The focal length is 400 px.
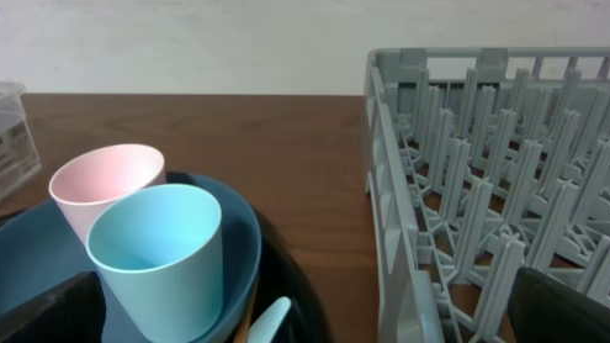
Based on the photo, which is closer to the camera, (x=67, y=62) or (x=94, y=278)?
(x=94, y=278)

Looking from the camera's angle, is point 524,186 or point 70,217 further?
point 524,186

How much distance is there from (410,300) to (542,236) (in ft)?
0.487

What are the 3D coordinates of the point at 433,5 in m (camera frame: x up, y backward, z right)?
(0.219, -0.517, 0.169)

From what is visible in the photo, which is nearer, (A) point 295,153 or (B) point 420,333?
(B) point 420,333

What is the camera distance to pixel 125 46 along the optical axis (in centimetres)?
59.0

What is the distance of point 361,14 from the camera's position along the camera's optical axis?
0.532m

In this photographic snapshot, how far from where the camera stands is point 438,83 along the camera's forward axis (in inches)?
17.09

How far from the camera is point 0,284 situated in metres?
0.277

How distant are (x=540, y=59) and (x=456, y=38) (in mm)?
141

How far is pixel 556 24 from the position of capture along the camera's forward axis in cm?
51.4

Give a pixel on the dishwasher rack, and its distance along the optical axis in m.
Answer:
[532,161], 0.296 m

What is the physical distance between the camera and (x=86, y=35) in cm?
58.6

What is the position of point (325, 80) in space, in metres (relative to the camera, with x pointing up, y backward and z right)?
(0.134, -0.587, 0.031)

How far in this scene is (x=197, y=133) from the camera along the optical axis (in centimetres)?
51.6

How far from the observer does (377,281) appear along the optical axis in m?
0.309

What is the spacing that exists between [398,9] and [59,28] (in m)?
0.493

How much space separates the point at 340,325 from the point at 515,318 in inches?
7.89
